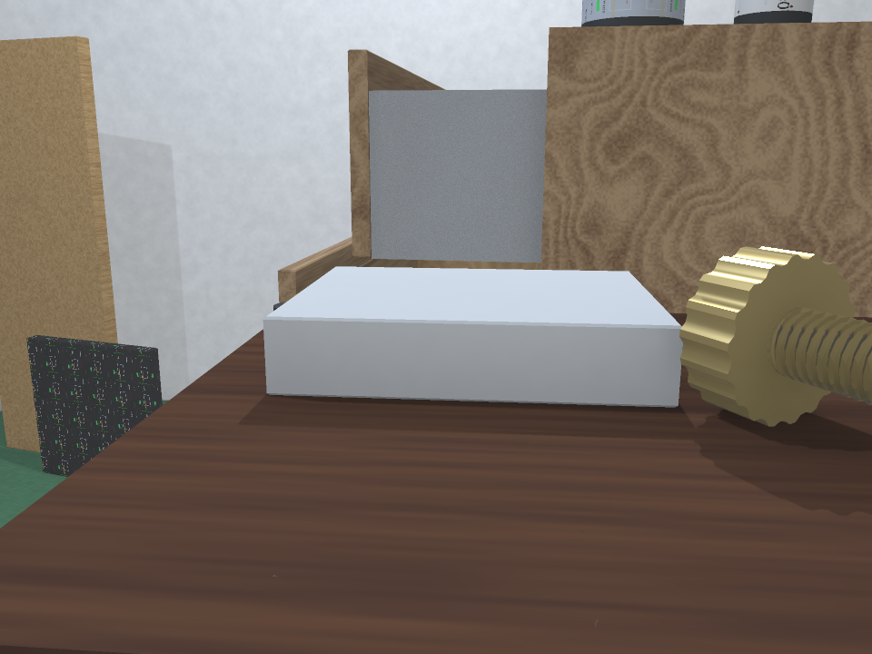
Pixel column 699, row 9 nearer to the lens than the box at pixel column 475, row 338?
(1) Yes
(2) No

2

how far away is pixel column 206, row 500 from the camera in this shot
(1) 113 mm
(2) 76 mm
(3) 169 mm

3

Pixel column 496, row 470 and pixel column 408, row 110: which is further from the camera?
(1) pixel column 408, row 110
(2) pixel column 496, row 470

1

